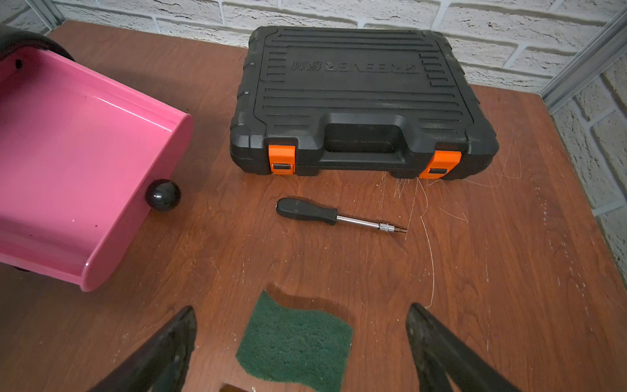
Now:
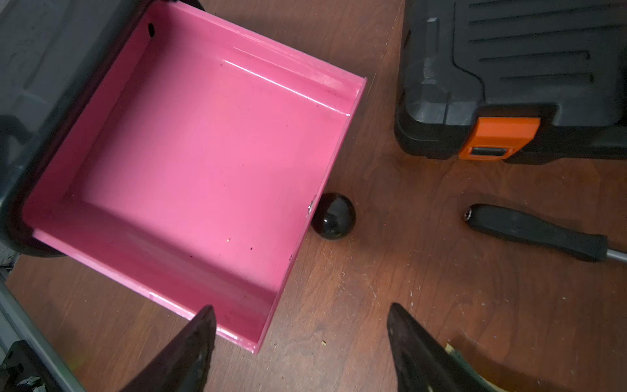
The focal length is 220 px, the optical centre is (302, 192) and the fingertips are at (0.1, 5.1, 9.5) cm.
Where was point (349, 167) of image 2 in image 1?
[206, 183]
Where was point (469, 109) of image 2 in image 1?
[260, 139]
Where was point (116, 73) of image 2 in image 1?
out of view
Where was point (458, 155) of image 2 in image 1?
[271, 170]
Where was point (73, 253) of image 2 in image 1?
out of view
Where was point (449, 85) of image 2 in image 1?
[250, 126]
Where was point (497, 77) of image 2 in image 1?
[273, 124]
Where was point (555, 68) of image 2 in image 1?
[297, 122]
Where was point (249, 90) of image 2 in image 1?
[105, 116]
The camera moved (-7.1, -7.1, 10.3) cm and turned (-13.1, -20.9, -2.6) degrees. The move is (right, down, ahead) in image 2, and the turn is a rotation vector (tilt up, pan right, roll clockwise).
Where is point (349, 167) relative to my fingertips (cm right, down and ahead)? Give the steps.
Same point in image 1: (206, 183)
Lens distortion: small
With the camera's turn undone = (206, 183) rotated by (13.1, 20.9, 2.6) degrees = (292, 131)
Shift in x = 292 − 349 = -57 px
Pixels from centre = 292 − 302 = -10 px
Depth = (focal length × move right − pixels from centre × move ahead) / shift = (220 × (-7.1) − (-10) × 10.3) / (-57) = (-1562 − (-103)) / (-57) = -1459 / (-57) = 25.6 cm
Right of the camera ≈ 5.5 cm
Down from the camera ≈ -2.7 cm
Offset = (right, down, depth) − fingertips = (5.5, -2.7, 25.6) − (0.1, 5.1, 9.5) = (5.4, -7.8, 16.1) cm
Is that point where the fingertips would close? no
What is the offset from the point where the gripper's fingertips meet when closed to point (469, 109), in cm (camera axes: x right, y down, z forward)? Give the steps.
Same point in image 1: (260, 139)
Lens distortion: small
With the camera's turn undone = (260, 139) rotated by (13.1, 20.9, 2.6) degrees = (345, 81)
Shift in x = 345 − 469 = -124 px
Pixels from centre = 345 − 302 = 43 px
Depth = (focal length × move right − pixels from centre × move ahead) / shift = (220 × (-7.1) − 43 × 10.3) / (-124) = (-1562 − 442.9) / (-124) = -2004.9 / (-124) = 16.2 cm
Right of the camera ≈ 12.4 cm
Down from the camera ≈ -5.6 cm
Offset = (right, down, depth) − fingertips = (12.4, -5.6, 16.2) − (0.1, 5.1, 9.5) = (12.3, -10.7, 6.7) cm
Is that point where the fingertips would close? no
